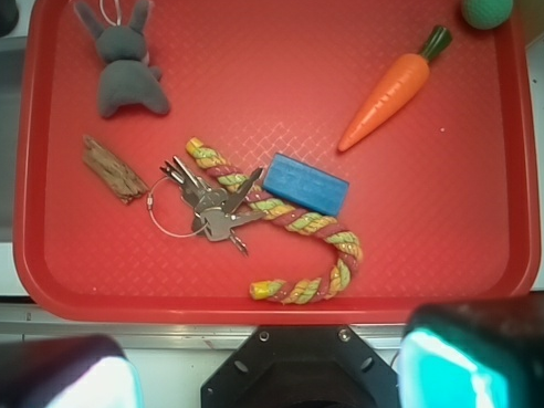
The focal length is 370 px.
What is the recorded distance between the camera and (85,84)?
0.305 m

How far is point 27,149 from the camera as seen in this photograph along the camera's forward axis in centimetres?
28.1

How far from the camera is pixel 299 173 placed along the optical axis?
28.0 cm

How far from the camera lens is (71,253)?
0.931 feet

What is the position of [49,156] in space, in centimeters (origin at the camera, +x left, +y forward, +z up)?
(18.3, 29.5, 4.0)

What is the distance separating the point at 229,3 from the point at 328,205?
19.3 cm

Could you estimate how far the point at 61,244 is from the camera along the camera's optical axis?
285mm

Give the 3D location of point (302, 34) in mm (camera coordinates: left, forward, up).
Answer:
(-26, 314, 143)

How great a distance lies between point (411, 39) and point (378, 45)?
3.0 cm

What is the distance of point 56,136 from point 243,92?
159mm

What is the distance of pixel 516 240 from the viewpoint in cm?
28.5

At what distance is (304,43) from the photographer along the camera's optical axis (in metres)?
0.313

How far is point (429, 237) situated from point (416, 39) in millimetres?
170

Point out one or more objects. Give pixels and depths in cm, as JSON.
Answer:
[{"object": "red dimple-textured tray", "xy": [457, 213], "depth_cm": 29.3}]

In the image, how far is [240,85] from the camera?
306 millimetres
